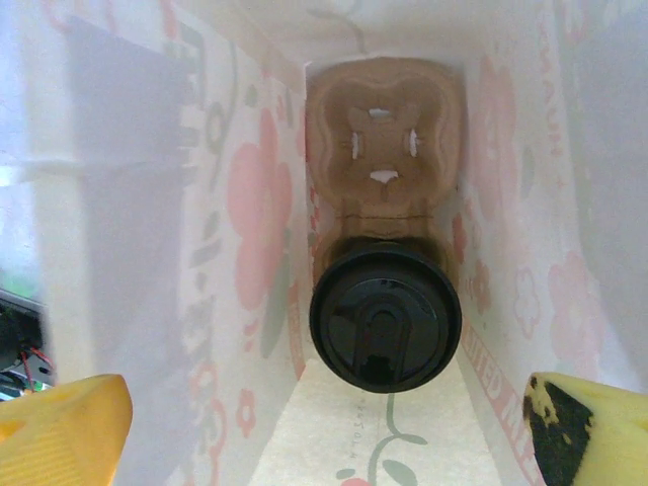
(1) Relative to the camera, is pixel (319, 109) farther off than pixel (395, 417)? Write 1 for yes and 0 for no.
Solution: 1
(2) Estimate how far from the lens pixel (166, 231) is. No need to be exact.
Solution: 0.13 m
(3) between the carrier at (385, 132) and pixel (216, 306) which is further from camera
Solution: the carrier at (385, 132)
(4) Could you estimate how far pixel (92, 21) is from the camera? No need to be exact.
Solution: 0.10 m
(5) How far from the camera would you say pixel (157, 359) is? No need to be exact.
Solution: 0.13 m
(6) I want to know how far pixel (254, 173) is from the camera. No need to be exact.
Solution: 0.20 m
